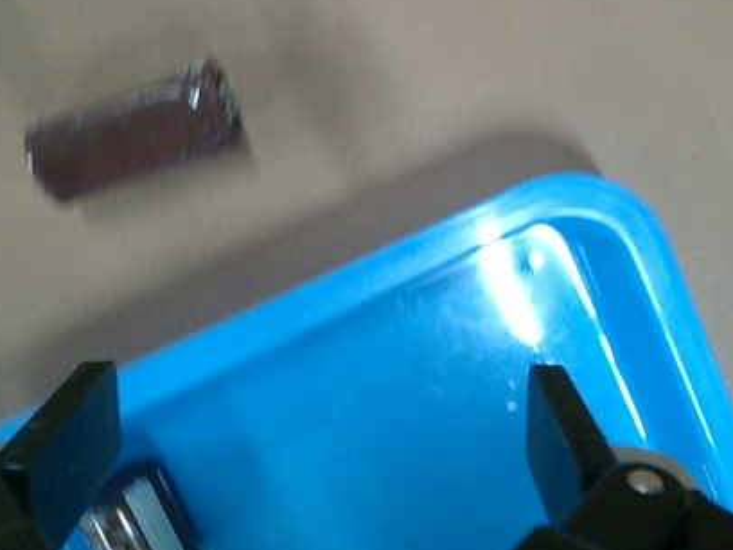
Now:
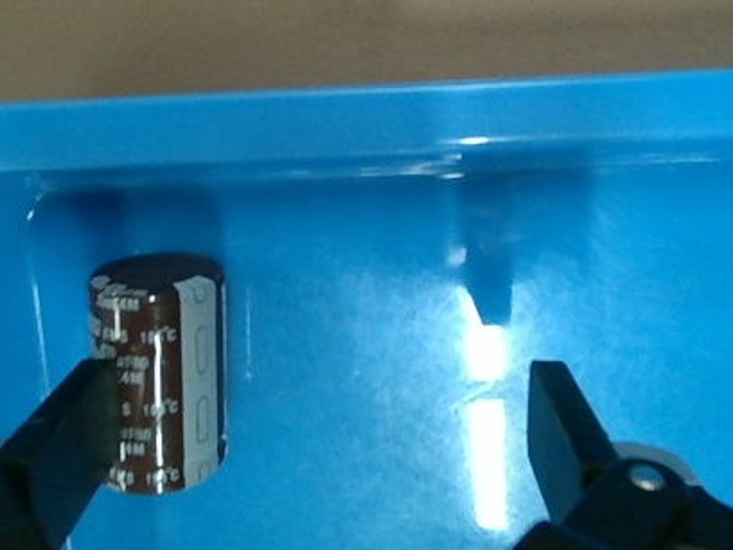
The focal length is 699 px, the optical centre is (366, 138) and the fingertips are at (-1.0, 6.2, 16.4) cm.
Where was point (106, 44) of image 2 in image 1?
[31, 354]
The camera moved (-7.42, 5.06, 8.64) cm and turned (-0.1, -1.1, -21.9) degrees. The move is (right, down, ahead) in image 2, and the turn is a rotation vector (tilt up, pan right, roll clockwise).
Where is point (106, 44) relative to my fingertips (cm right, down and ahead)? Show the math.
In image 1: (31, 354)
Lens distortion: small
Corrected for the turn = (31, 354) rotated by (0.1, 1.1, 21.9) degrees = (-8, 214)
Disparity in y = 214 - 44 = 170 px
Pixels from centre = 214 - 138 = 76 px
Depth = (focal length * move down - pixels from centre * move ahead) / disparity = (699 * 5.06 - 76 * 8.64) / 170 = (3536.94 - 656.64) / 170 = 2880.3 / 170 = 16.9 cm
Right of the camera = (x - centre x) * depth / focal length = (106 - 366) * 16.9 / 699 = -6.3 cm
Down from the camera = (y - centre y) * depth / focal length = (44 - 138) * 16.9 / 699 = -2.3 cm
Offset = (right, down, depth) - fingertips = (-6.3, -2.3, 16.9) - (-1.0, 6.2, 16.4) = (-5.3, -8.5, 0.5) cm
Between the fingers? no
